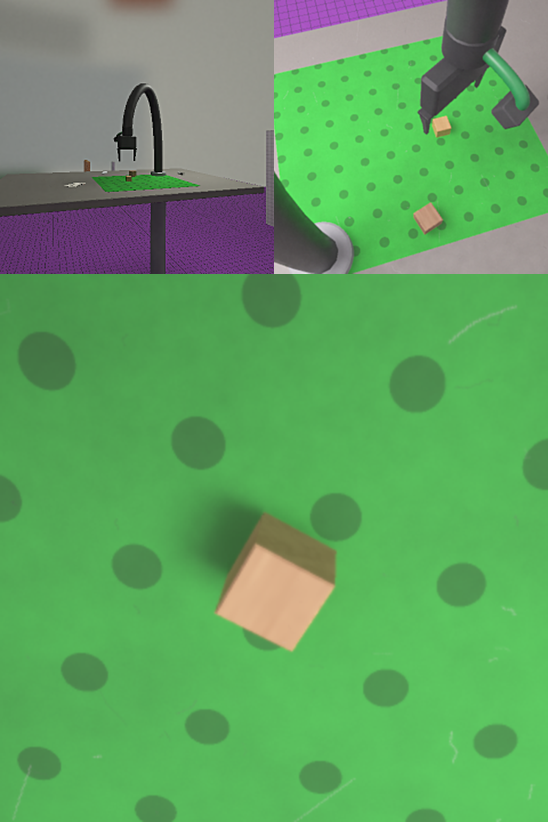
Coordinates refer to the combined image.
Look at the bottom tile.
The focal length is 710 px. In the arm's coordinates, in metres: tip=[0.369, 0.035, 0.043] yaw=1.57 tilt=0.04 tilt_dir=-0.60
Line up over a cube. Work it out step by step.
Cube: pixel (277, 582)
Going straight down, the gripper lands at: (301, 510)
Offset right in the image ≈ -0.005 m
Offset up in the image ≈ -0.011 m
Image right, in the arm's axes = (cos(yaw), sin(yaw)) = (cos(1.57), sin(1.57)) = (0.001, 1.000)
Image up, in the arm's axes = (-sin(yaw), cos(yaw)) = (-1.000, 0.001)
Move = offset right × image right + offset up × image up = -0.005 × (0.001, 1.000) + (-0.011) × (-1.000, 0.001) = (0.011, -0.005) m
Target = tip + move = (0.369, 0.035) + (0.011, -0.005) = (0.380, 0.030) m
Length of the move = √(0.011² + (-0.005)²) = 0.012 m
Lined up already (within 0.02 m)? 0.012 < 0.02, so yes
